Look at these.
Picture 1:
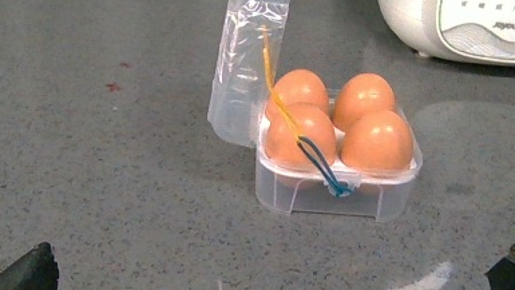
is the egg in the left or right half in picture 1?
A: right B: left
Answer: A
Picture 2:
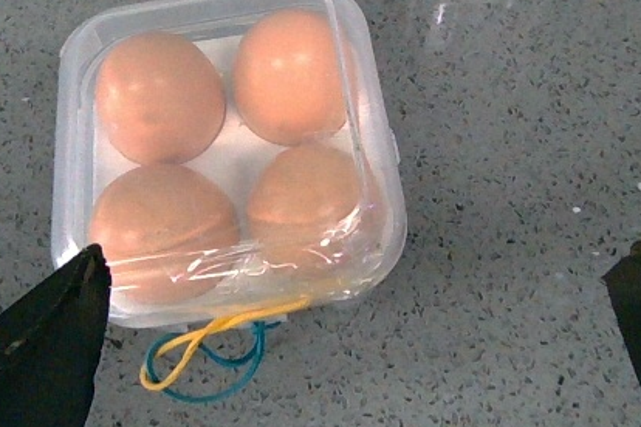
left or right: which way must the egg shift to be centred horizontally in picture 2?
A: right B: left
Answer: A
